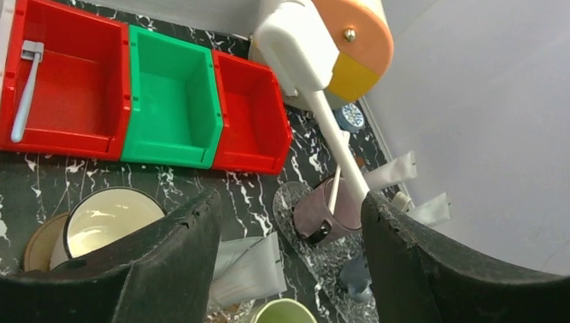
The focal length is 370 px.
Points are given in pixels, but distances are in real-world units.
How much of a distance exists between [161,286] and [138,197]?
28.3cm

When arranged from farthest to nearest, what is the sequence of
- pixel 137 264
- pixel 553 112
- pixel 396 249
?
pixel 553 112 → pixel 396 249 → pixel 137 264

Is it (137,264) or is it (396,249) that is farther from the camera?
(396,249)

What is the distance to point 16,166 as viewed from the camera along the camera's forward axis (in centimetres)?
40.9

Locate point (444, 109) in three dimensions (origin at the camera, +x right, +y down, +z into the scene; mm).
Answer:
(363, -117, 825)

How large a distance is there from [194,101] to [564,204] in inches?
26.60

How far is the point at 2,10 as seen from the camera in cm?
42.6

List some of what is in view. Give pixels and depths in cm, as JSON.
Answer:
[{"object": "flat white pack", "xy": [249, 268], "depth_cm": 32.9}]

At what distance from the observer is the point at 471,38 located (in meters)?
0.780

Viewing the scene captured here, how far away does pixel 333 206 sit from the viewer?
56.6 centimetres

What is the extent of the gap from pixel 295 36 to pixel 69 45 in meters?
0.491

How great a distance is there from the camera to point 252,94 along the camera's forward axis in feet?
2.167

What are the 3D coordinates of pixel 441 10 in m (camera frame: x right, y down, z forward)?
(0.363, -0.349, 0.834)

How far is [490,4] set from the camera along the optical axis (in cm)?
75.0

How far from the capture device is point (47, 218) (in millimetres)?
403

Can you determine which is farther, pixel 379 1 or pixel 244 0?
pixel 244 0

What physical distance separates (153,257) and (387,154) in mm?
865

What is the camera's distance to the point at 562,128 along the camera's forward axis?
2.145 feet
